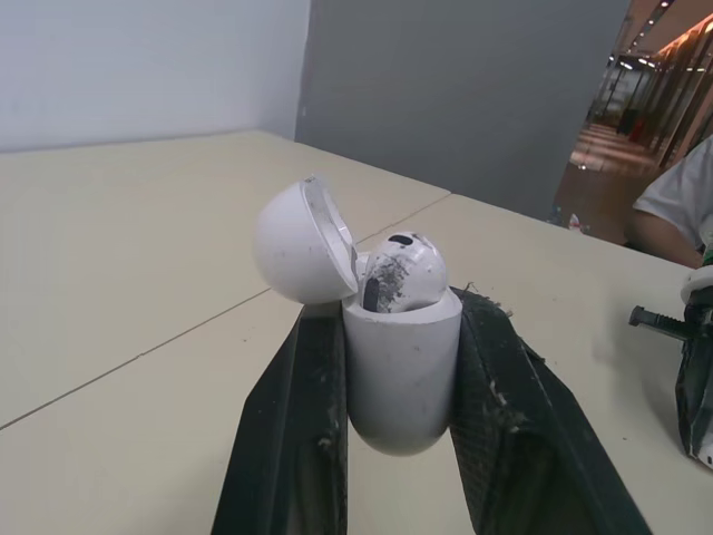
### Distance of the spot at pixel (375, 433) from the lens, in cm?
roughly 7.3 cm

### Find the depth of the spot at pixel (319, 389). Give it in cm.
roughly 6.1 cm

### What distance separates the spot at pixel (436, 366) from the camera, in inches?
roughly 2.7 in

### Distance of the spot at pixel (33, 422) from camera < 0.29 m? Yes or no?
yes

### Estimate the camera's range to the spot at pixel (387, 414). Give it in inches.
roughly 2.8 in

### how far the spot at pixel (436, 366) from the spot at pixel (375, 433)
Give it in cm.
roughly 1.6 cm

